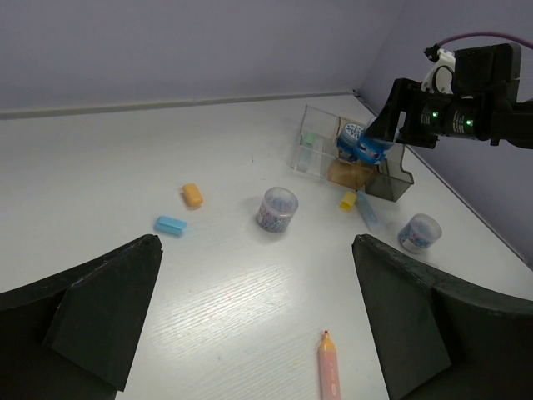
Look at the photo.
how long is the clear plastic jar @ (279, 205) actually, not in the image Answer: 3.0 inches
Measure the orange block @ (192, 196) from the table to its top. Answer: 0.6 inches
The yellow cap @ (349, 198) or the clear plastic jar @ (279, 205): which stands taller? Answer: the clear plastic jar
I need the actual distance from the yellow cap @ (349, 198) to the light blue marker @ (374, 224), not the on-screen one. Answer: 2.7 inches
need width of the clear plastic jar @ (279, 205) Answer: 2.1 inches
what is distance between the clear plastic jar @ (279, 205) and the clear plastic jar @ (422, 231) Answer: 10.6 inches
